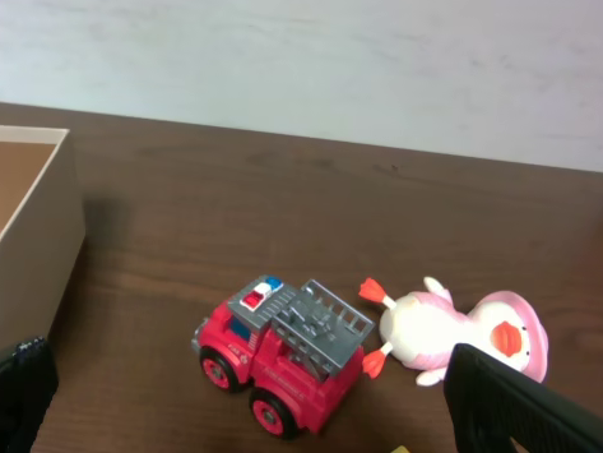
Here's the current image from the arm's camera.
the red toy truck est. width (centimetres)	8.3
